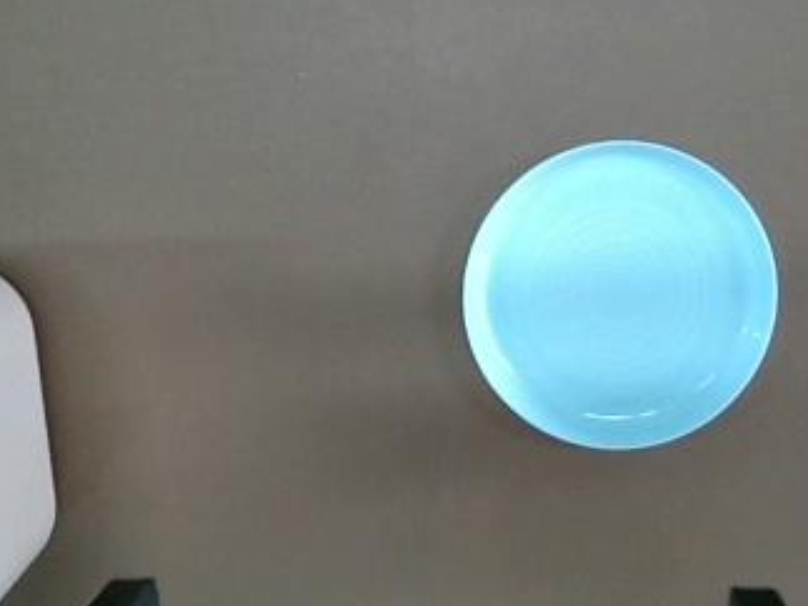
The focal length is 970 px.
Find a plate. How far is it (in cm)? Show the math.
Position in the image: (619, 296)
Edges: (464, 295), (776, 295)
Apparent size = 776 - 464 = 312 px
Actual size ≈ 18.3 cm
Distance = focal length × actual size / apparent size = 970 × 18.3 / 312 = 56.9 cm
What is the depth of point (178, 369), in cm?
59.2
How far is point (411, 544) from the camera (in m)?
0.608
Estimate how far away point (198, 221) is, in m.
0.579
